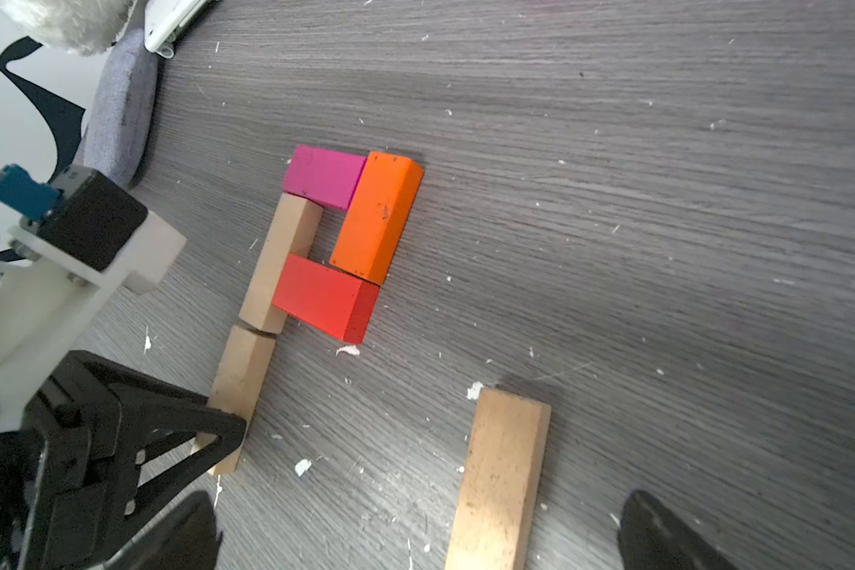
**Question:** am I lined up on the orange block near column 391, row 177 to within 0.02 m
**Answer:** No

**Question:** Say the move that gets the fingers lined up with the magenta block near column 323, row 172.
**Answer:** To center the magenta block near column 323, row 172 on the tool axis, the gripper moves 0.060 m left and 0.026 m up.

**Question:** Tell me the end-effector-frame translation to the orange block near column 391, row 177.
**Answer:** The TCP reaches the orange block near column 391, row 177 after a tool-frame translation of 0.019 m left, 0.031 m up and 0.146 m forward.

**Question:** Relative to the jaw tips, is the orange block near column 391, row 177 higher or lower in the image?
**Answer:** In the image, the orange block near column 391, row 177 appears higher than the jaw tips.

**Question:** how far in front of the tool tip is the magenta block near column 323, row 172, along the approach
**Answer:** Counting only the direction the gripper points, the magenta block near column 323, row 172 is ahead of the jaw tips by 0.175 m.

